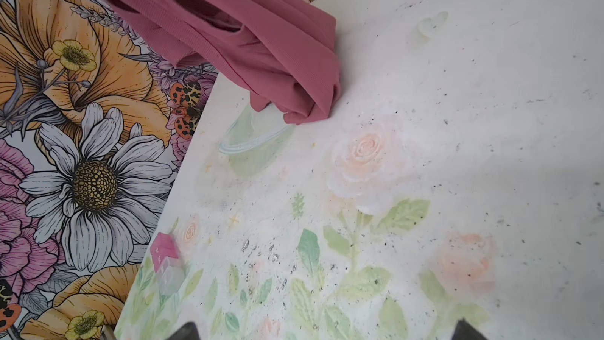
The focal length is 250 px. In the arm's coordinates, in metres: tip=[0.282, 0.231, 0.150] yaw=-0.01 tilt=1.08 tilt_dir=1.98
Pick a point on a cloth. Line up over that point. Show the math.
Cloth: at (204, 11)
Where the gripper would land: (434, 330)
Gap right in the image ≈ -0.137 m
Gap up in the image ≈ 0.291 m
Image right, in the arm's axes = (cos(yaw), sin(yaw)) = (cos(-0.01), sin(-0.01)) = (1.000, -0.010)
Image up, in the arm's axes = (-sin(yaw), cos(yaw)) = (0.010, 1.000)
Move = gap right * image right + gap up * image up = -0.137 * (1.000, -0.010) + 0.291 * (0.010, 1.000) = (-0.134, 0.292) m
New position = tip + move = (0.282, 0.231) + (-0.134, 0.292) = (0.148, 0.523) m
Length of the move = sqrt((-0.134)^2 + 0.292^2) = 0.321 m
Lined up to begin with (within 0.02 m)? 0.321 >= 0.02, so no
